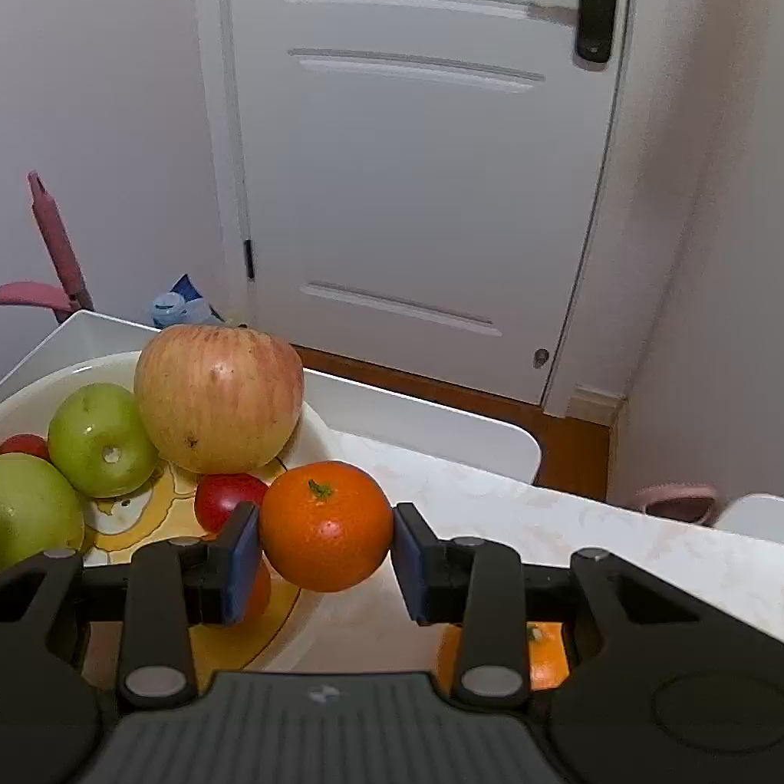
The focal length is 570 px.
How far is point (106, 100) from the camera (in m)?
0.861
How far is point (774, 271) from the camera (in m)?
0.516
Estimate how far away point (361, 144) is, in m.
1.090
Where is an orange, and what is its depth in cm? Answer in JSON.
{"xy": [324, 519], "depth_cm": 12.4}
